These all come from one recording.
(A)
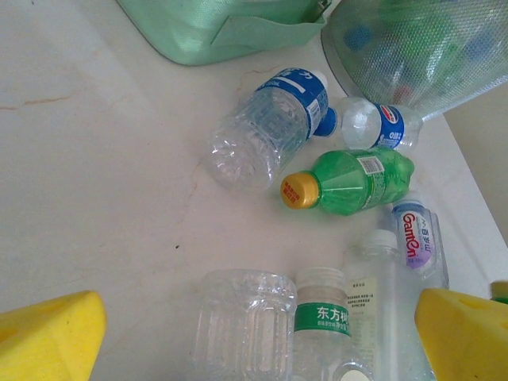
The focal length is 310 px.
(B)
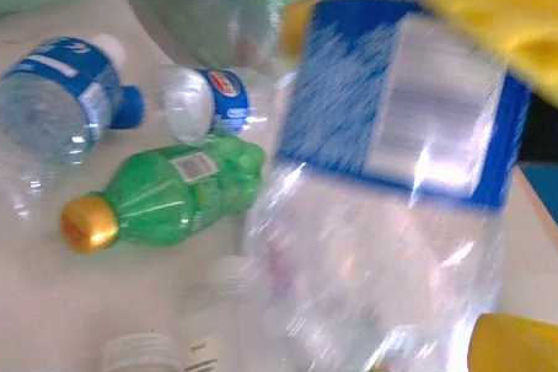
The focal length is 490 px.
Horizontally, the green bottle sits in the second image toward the left.
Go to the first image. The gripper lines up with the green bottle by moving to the right.
